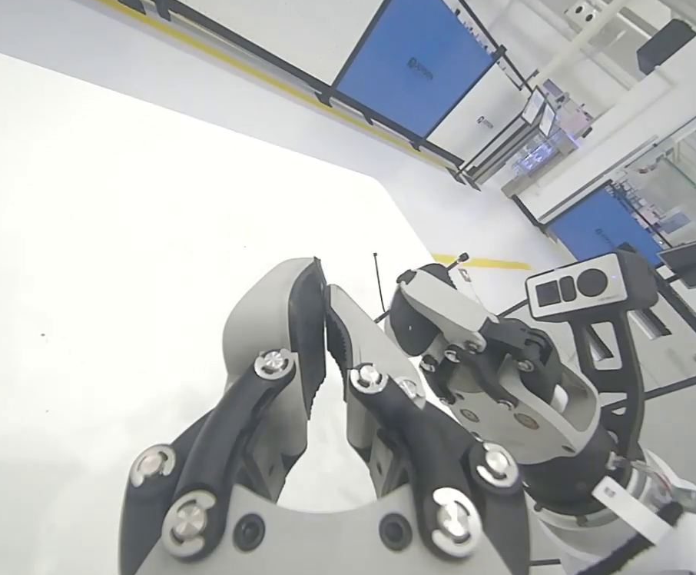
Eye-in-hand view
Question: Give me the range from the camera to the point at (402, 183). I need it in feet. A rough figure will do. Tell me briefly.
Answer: Depth: 8 feet.

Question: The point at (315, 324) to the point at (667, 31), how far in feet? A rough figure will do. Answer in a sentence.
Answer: They're about 16 feet apart.

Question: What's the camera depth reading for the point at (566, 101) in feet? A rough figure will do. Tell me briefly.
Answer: About 12 feet.

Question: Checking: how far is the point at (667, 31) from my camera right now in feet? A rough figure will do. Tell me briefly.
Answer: 10 feet from the camera.

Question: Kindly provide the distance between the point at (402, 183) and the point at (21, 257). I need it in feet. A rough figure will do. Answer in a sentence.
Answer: My estimate is 8 feet.

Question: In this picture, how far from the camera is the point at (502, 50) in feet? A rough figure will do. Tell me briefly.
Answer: Depth: 9 feet.

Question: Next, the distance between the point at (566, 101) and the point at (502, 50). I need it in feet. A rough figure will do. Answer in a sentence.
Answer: The distance is about 5 feet.

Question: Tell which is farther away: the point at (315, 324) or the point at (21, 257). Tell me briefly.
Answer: The point at (21, 257).

